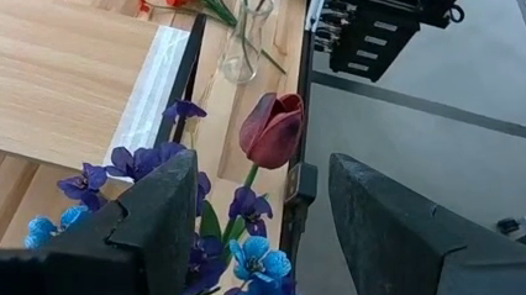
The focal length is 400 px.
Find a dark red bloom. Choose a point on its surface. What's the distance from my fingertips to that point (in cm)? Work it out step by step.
Where the fingertips would meet: at (269, 172), depth ~ 11.0 cm
Dark red bloom: at (272, 126), depth ~ 22.6 cm
Ahead = object depth - fingertip depth = 22.6 - 11.0 = 11.6 cm
Right of the fingertips ~ 1.2 cm
Down from the fingertips ~ -0.6 cm
Straight-line distance = sqrt(ahead**2 + right**2 + down**2) = sqrt(11.6**2 + 1.2**2 + (-0.6)**2) = 11.7 cm
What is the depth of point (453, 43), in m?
2.12
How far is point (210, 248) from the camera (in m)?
0.24
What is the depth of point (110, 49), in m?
0.43
